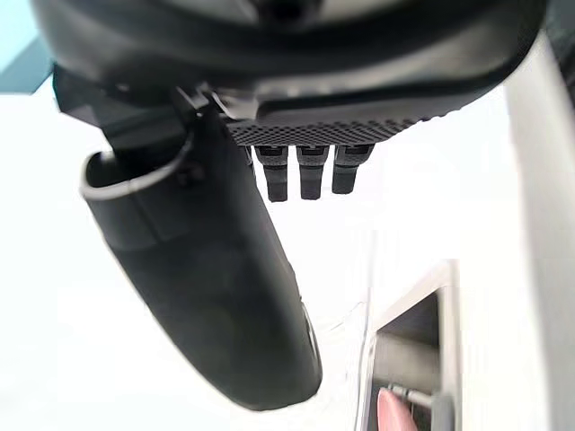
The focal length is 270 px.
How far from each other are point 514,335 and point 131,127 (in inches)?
6.70

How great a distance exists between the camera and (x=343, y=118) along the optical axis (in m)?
0.062

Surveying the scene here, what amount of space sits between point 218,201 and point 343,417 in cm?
64.2

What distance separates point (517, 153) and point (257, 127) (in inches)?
6.63

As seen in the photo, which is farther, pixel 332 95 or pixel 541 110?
pixel 541 110

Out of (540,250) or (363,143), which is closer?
(363,143)

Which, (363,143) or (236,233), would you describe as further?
(363,143)

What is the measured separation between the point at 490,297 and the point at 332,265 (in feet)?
1.679

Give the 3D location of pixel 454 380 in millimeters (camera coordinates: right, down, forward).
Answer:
(100, 99, 167)

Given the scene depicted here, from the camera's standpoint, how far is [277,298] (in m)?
0.065

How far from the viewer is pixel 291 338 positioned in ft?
0.233

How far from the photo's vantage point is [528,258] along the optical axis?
13.1 cm

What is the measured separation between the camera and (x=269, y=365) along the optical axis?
0.070 meters

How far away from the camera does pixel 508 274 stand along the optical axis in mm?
143

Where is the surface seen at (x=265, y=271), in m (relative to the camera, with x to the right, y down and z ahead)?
(-0.006, 0.012, 0.062)

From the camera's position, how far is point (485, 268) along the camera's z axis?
16.7 centimetres

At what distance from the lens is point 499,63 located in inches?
1.91

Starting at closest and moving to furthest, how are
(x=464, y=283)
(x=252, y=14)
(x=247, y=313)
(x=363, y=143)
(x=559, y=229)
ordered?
1. (x=252, y=14)
2. (x=247, y=313)
3. (x=363, y=143)
4. (x=559, y=229)
5. (x=464, y=283)

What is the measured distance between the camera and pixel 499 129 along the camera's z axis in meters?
0.187

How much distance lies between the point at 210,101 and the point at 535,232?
0.157 m

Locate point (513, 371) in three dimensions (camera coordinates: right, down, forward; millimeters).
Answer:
(100, 68, 121)

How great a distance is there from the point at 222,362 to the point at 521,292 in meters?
0.142

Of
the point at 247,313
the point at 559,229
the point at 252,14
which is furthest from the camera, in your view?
the point at 559,229
